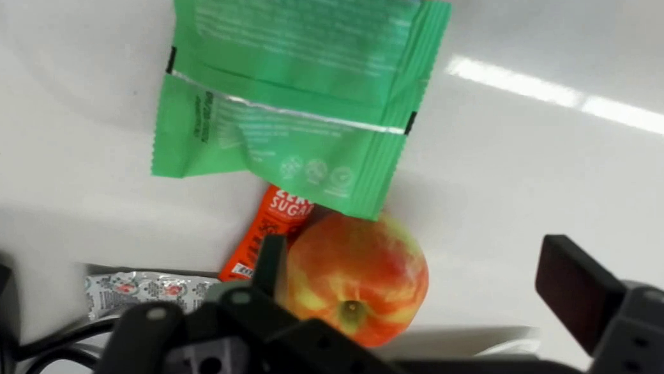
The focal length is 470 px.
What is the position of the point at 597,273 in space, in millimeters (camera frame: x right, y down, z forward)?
(73, 24, 130)

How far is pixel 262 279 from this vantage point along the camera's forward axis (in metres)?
0.125

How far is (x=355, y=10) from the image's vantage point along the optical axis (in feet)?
0.517

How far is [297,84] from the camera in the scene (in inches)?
6.48

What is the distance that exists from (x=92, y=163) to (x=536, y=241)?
23.6 centimetres

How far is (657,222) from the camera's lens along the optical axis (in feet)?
0.884

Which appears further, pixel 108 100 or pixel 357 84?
pixel 108 100

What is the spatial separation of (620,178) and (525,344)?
143 millimetres

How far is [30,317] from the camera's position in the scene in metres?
0.265

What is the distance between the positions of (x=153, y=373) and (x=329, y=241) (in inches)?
4.86

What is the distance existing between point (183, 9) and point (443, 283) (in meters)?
0.208

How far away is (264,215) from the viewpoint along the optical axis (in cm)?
22.2

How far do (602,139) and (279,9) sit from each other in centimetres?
16.8

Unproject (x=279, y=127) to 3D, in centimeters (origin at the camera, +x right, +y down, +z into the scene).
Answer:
(-1.9, -2.2, 17.3)

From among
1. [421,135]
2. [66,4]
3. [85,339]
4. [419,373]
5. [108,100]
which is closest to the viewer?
[419,373]

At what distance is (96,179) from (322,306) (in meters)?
0.118

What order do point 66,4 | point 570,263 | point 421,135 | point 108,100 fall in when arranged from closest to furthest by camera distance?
point 570,263, point 66,4, point 108,100, point 421,135

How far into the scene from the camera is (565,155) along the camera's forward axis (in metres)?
0.232

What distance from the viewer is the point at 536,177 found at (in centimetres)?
23.9

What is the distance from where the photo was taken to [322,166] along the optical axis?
18.8cm

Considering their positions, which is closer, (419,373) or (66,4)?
(419,373)

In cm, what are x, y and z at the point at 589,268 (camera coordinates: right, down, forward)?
(7.2, 2.3, 13.2)

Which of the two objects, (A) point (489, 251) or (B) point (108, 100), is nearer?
(B) point (108, 100)
